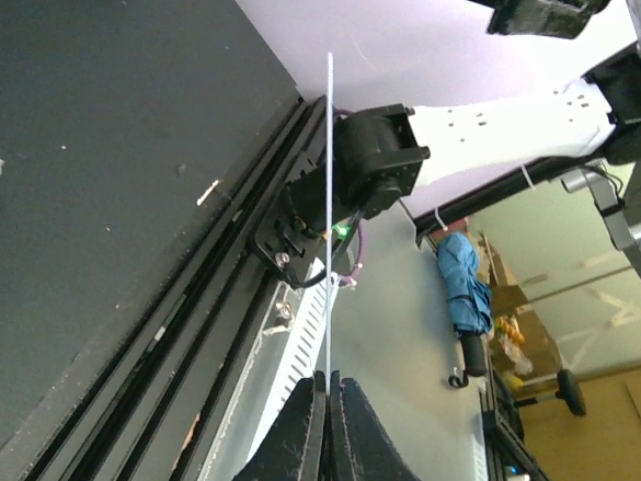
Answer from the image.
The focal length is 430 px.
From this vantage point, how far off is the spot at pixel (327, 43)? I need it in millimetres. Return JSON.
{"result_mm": 664}

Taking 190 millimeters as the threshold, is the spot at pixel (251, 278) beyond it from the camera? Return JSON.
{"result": true}

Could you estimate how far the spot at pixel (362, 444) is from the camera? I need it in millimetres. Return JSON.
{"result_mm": 61}

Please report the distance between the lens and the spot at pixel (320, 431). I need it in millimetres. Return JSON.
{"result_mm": 66}

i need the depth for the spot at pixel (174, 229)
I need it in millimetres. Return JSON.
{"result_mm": 333}

